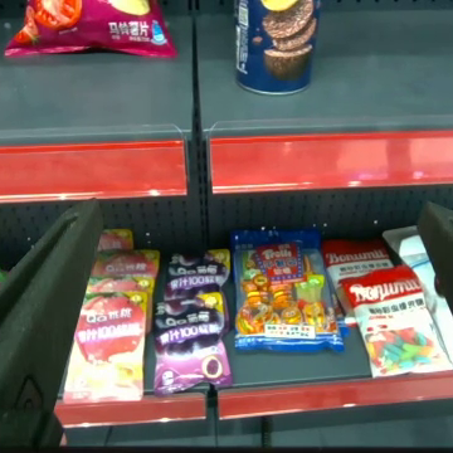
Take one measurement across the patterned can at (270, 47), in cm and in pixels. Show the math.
Real span ≈ 6.5 cm
Opposite edges: (237, 47), (315, 47)
Apparent span = 315 − 237 = 78 px
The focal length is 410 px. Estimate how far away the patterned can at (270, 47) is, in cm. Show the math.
Distance from the camera = focal length × real span ÷ apparent span = 410 × 6.5 ÷ 78 = 34.2 cm
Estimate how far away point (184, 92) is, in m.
0.35
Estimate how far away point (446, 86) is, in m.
0.36
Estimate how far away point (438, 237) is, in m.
0.11
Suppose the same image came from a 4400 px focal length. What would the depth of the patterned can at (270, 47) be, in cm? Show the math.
Distance from the camera = focal length × real span ÷ apparent span = 4400 × 6.5 ÷ 78 = 366.7 cm
